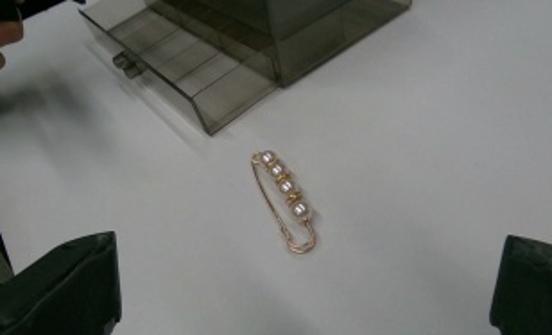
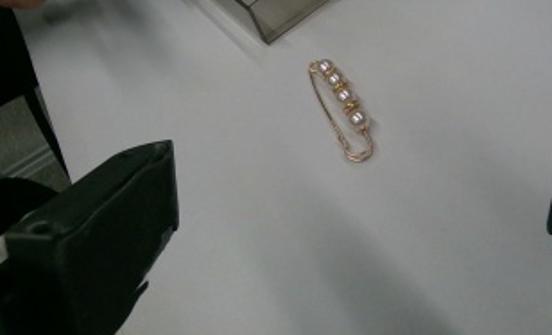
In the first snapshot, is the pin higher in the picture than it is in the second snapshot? no
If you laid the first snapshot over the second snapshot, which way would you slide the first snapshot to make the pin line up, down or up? up
